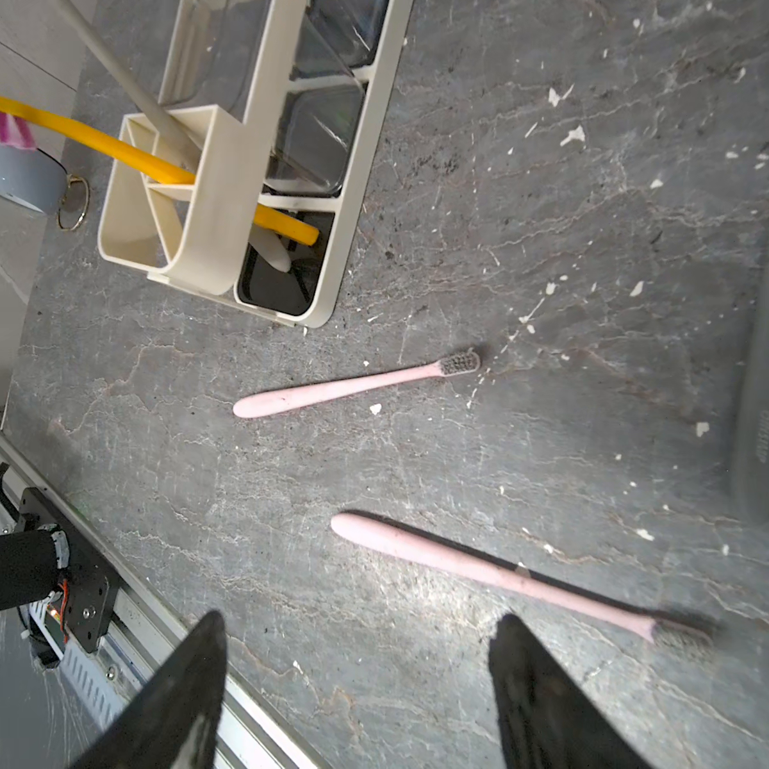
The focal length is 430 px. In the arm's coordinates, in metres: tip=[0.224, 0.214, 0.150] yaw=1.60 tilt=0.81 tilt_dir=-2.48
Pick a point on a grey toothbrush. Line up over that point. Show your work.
Grey toothbrush: at (762, 430)
Where the gripper would land: (517, 538)
Gap right in the image ≈ 0.095 m
Gap up in the image ≈ 0.047 m
Image right, in the arm's axes = (cos(yaw), sin(yaw)) = (cos(1.60), sin(1.60)) = (-0.029, 1.000)
Image up, in the arm's axes = (-sin(yaw), cos(yaw)) = (-1.000, -0.029)
Move = gap right × image right + gap up × image up = 0.095 × (-0.029, 1.000) + 0.047 × (-1.000, -0.029) = (-0.050, 0.094) m
Target = tip + move = (0.224, 0.214) + (-0.050, 0.094) = (0.174, 0.308) m
Length of the move = √((-0.050)² + 0.094²) = 0.106 m
Lined up before moving (within 0.02 m)? 0.106 ≥ 0.02, so no
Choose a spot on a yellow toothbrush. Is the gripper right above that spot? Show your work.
Yellow toothbrush: at (168, 174)
Where the gripper would land: (517, 538)
Gap right in the image ≈ -0.122 m
Gap up in the image ≈ 0.155 m
Image right, in the arm's axes = (cos(yaw), sin(yaw)) = (cos(1.60), sin(1.60)) = (-0.029, 1.000)
Image up, in the arm's axes = (-sin(yaw), cos(yaw)) = (-1.000, -0.029)
Move = gap right × image right + gap up × image up = -0.122 × (-0.029, 1.000) + 0.155 × (-1.000, -0.029) = (-0.151, -0.126) m
Target = tip + move = (0.224, 0.214) + (-0.151, -0.126) = (0.073, 0.088) m
Length of the move = √((-0.151)² + (-0.126)²) = 0.197 m
Lined up (within 0.02 m)? 0.197 ≥ 0.02, so no
